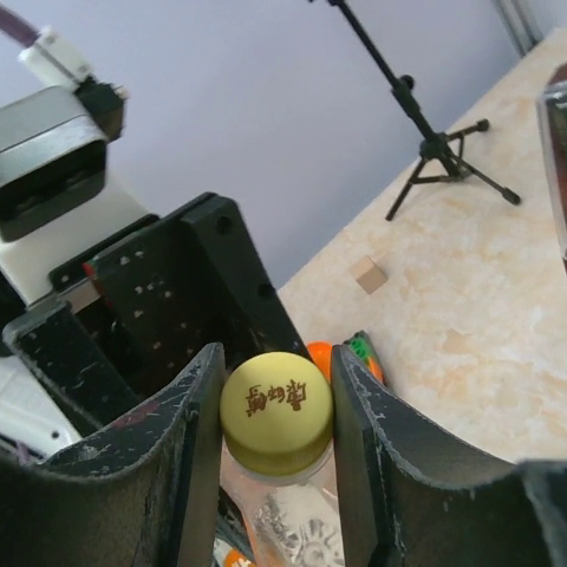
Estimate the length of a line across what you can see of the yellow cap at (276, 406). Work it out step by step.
Actual size ≈ 3.1 cm
Edges: (276, 352), (276, 476)
Size in the image = 476 − 352 = 124 px
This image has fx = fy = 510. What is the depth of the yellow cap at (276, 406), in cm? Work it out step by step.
Depth = focal length × actual size / size in the image = 510 × 3.1 / 124 = 12.8 cm
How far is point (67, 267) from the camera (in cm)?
19.2
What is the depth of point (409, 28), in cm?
75.7
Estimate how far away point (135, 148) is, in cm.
70.0
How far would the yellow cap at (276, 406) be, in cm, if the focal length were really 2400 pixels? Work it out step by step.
Depth = focal length × actual size / size in the image = 2400 × 3.1 / 124 = 60.0 cm
